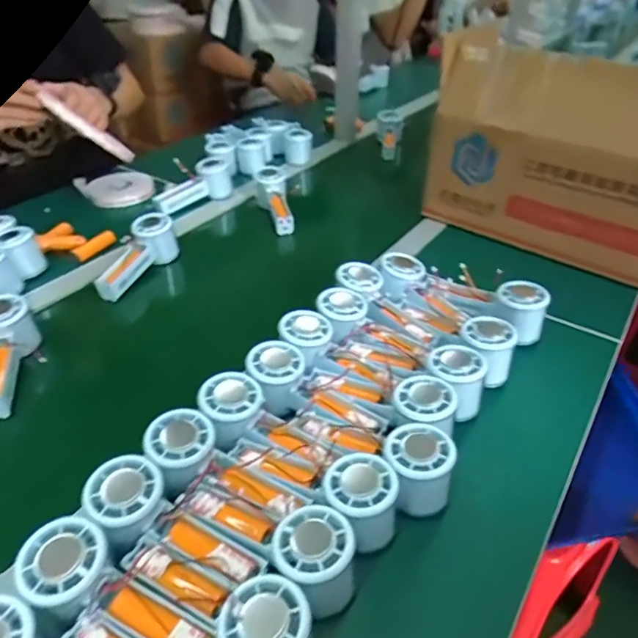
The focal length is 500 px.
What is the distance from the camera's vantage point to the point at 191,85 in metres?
1.645

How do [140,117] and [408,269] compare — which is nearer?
[408,269]

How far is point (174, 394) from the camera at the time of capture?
3.336 feet

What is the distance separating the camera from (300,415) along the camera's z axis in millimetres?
476

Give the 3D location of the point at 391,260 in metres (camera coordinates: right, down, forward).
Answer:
(0.092, -0.074, 0.637)

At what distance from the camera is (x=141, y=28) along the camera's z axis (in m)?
1.538

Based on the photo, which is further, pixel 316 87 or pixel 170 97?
pixel 170 97

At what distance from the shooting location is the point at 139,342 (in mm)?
981

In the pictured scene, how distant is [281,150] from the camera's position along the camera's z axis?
1040 millimetres

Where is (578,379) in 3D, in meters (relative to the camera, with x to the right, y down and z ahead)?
(0.346, 0.081, 0.671)

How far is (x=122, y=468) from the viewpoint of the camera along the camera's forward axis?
1.291 feet

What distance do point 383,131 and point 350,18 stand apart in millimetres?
238

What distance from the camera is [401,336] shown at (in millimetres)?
563

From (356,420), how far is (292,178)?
29.52 inches

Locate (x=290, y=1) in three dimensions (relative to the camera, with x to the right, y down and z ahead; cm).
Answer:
(-8.7, -95.2, 150.7)

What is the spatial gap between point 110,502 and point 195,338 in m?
0.653

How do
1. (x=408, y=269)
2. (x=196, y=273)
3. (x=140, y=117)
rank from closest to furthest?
(x=408, y=269), (x=196, y=273), (x=140, y=117)

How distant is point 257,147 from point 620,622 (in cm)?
117.5

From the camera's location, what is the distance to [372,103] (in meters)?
1.487

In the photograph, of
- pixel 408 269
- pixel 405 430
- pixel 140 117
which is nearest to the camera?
pixel 405 430

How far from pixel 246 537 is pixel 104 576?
10.0 centimetres

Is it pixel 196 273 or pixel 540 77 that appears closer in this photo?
pixel 540 77

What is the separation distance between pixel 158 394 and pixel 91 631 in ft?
2.269
